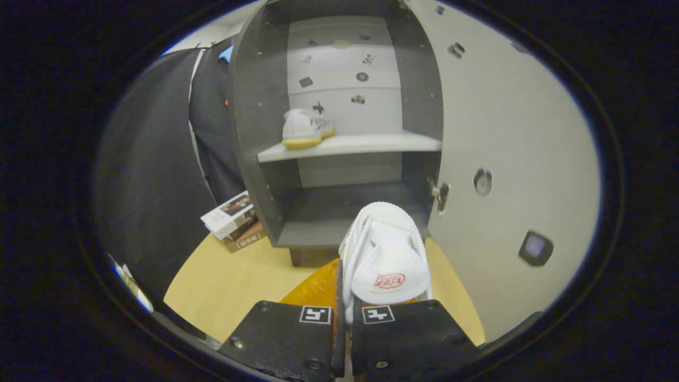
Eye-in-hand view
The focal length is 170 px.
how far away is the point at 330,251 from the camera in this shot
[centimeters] 47.7 cm
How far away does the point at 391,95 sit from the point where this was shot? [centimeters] 42.6 cm
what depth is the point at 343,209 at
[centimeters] 44.5 cm
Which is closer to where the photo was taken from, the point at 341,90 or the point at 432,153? the point at 432,153
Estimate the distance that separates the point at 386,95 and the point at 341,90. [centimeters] 13.6 cm
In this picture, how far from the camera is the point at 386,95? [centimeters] 42.6 cm
